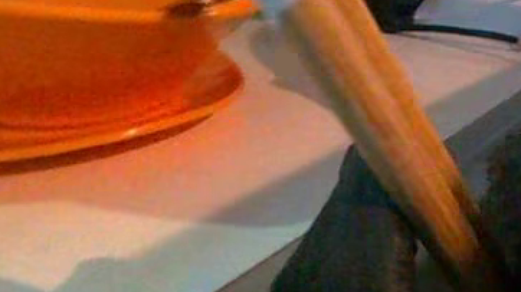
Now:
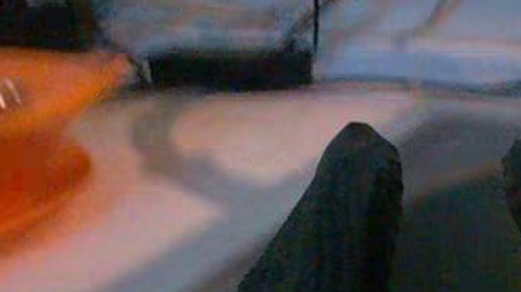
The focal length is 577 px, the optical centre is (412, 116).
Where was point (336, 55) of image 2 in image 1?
[443, 5]
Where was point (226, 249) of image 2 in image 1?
hidden
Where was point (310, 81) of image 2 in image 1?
[412, 28]
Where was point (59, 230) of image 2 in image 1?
[215, 131]
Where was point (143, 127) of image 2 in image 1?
[261, 45]
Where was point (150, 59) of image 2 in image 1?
out of view
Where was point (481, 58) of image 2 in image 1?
out of view
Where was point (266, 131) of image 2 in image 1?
hidden
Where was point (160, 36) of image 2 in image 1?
out of view
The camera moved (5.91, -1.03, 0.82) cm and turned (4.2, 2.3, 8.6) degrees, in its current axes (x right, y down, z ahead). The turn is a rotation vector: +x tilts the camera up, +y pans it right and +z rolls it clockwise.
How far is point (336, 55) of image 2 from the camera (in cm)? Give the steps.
Match in image 1: (443, 5)
Lens distortion: small
With the camera's turn undone = (443, 5) rotated by (-4.2, -2.3, -8.6) degrees = (406, 47)
Shift in x = 406 − 336 = 70 px
Pixels from centre = 406 − 412 = -6 px
Depth = (focal length × move right − pixels from centre × move ahead) / shift = (577 × 5.91 − (-6) × 0.82) / 70 = (3410.07 − (-4.92)) / 70 = 3414.99 / 70 = 48.8 cm
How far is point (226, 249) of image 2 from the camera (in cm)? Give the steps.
Match in image 1: hidden, so can't triangulate
Depth ≈ 24.2 cm
